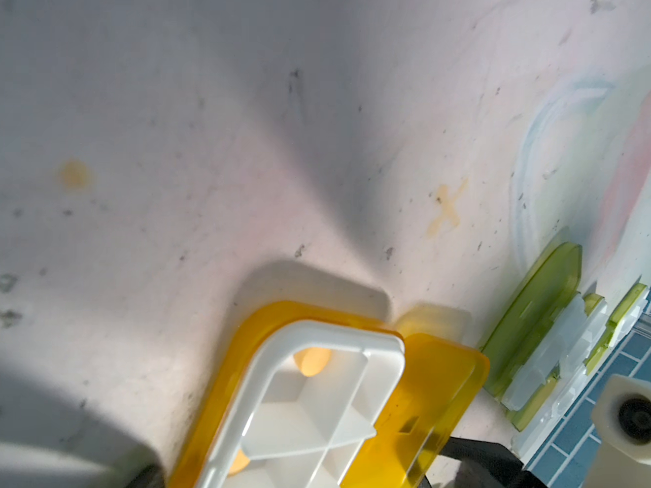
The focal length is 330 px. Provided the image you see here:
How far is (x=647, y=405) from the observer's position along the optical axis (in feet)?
0.466

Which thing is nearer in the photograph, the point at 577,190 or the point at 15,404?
the point at 15,404

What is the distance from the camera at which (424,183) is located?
11.1 centimetres

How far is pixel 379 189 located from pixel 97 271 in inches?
2.86

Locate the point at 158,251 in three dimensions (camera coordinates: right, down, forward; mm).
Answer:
(-34, 2, 66)

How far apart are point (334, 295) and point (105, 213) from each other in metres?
0.066

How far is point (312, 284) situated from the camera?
0.317 feet

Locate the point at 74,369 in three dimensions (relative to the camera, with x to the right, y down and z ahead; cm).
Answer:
(-5.2, 2.4, 6.4)

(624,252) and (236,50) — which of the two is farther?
(624,252)

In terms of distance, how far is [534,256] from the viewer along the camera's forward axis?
200 mm

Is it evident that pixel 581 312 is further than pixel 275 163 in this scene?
Yes

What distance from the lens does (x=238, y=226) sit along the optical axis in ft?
0.248

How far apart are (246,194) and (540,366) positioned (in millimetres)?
278

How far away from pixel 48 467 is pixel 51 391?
20 millimetres

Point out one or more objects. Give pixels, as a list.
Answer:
- tray (297, 424)

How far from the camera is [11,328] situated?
0.181 feet

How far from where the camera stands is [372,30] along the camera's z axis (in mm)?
80

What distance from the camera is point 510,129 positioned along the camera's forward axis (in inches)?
5.10
